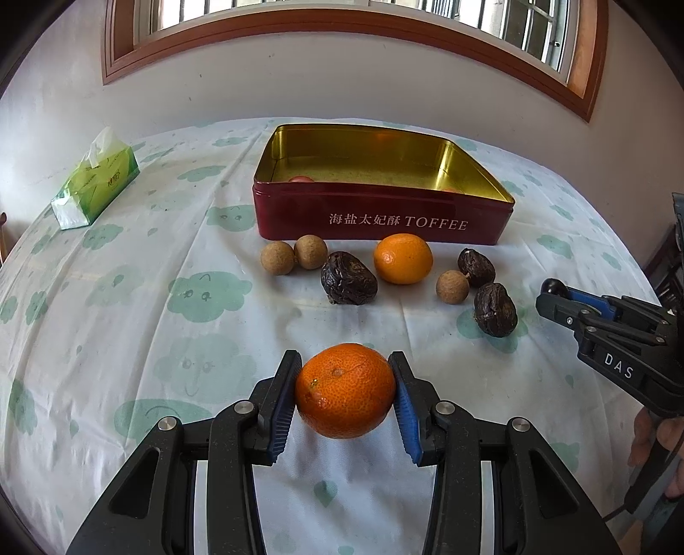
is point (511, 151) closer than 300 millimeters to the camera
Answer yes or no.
No.
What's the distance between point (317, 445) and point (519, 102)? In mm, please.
Roughly 875 millimeters.
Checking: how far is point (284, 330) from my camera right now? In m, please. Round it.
It's roughly 0.16 meters from the lens.
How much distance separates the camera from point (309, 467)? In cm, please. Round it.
Looks like 11 centimeters.
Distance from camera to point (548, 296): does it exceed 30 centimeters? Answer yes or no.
No.
